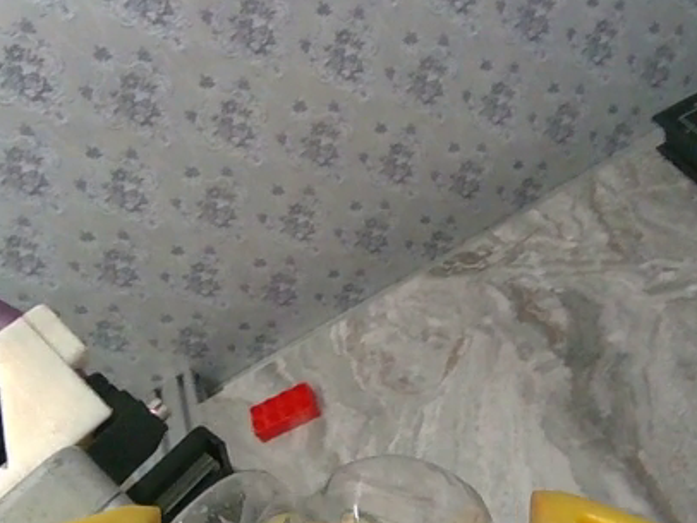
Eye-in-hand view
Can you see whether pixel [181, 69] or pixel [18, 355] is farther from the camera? Pixel [181, 69]
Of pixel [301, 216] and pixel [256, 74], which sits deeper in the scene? Pixel [301, 216]
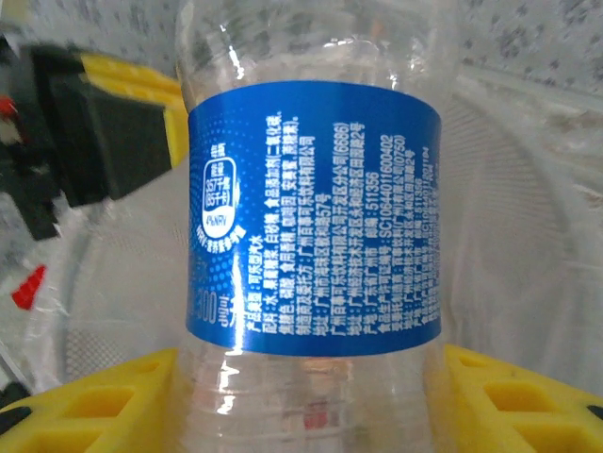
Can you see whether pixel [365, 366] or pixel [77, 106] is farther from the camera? Pixel [77, 106]
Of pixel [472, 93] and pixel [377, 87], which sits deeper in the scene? Pixel [472, 93]
